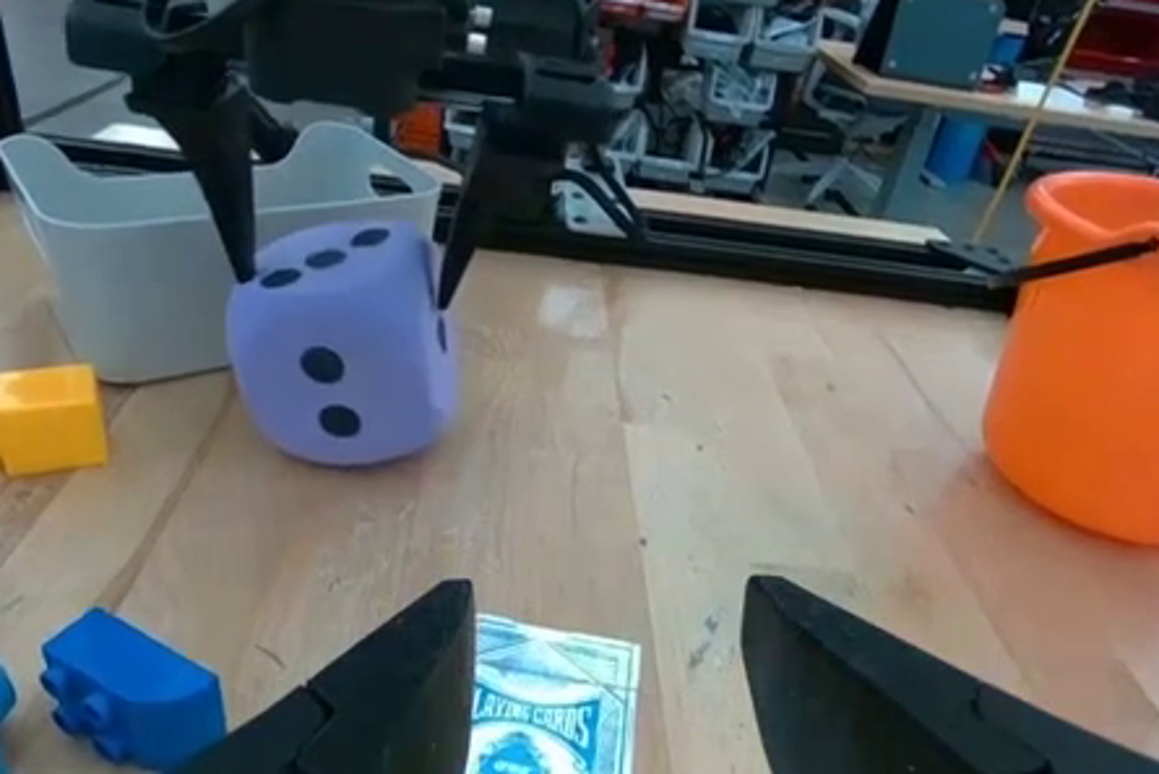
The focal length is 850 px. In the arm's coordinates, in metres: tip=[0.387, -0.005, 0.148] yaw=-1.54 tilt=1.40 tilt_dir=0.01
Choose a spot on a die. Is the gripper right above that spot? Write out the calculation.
Die: at (339, 329)
Going straight down, the gripper lands: below the image
Offset right in the image ≈ -0.076 m
Offset up in the image ≈ 0.227 m
Image right, in the arm's axes = (cos(yaw), sin(yaw)) = (cos(-1.54), sin(-1.54)) = (0.031, -1.000)
Image up, in the arm's axes = (-sin(yaw), cos(yaw)) = (1.000, 0.031)
Move = offset right * image right + offset up * image up = -0.076 * (0.031, -1.000) + 0.227 * (1.000, 0.031) = (0.225, 0.083) m
Target = tip + move = (0.387, -0.005) + (0.225, 0.083) = (0.612, 0.078) m
Distance to move = sqrt(0.225^2 + 0.083^2) = 0.240 m
Lined up (within 0.02 m)? 0.240 >= 0.02, so no
